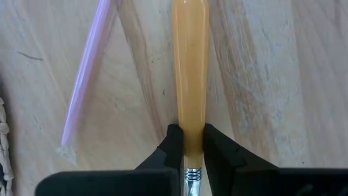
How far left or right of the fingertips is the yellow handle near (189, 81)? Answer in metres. Left 0.004 metres
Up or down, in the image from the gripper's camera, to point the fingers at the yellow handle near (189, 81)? Up
